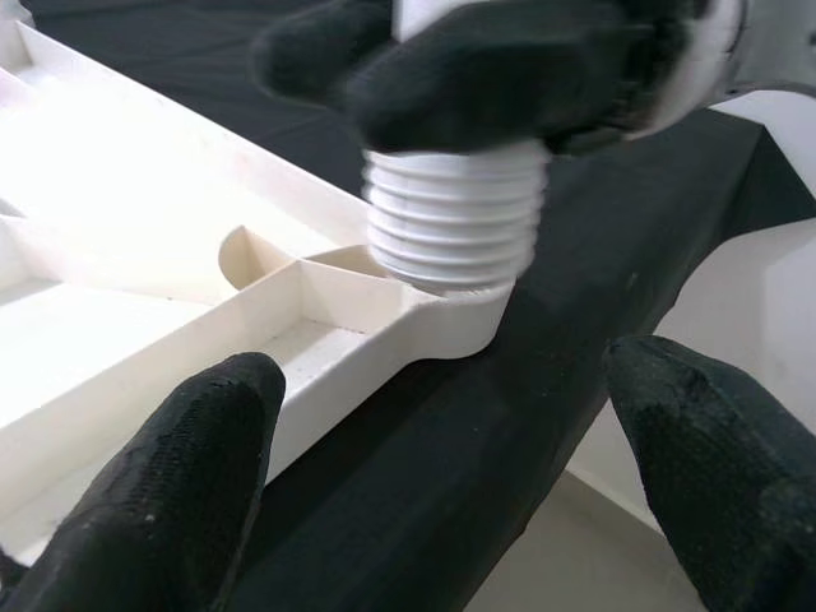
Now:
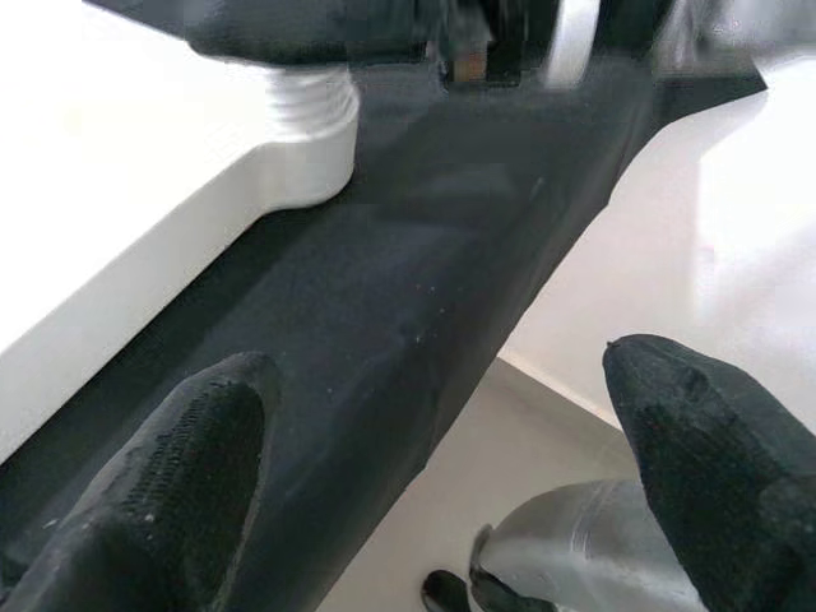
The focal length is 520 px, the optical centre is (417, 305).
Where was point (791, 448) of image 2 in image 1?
on the gripper
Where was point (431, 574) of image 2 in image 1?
out of view
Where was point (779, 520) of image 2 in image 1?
on the gripper
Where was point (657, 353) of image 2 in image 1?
on the gripper
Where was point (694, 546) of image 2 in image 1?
on the gripper
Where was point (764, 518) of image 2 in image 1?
on the gripper
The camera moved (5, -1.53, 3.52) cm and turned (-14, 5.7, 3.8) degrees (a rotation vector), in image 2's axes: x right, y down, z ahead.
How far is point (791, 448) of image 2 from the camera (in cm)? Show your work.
Match in image 1: it moves with the camera, so can't triangulate
Depth by eye ≈ 6.4 cm
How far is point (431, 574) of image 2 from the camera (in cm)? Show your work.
Match in image 1: out of view, so can't triangulate
Depth by eye ≈ 80.0 cm
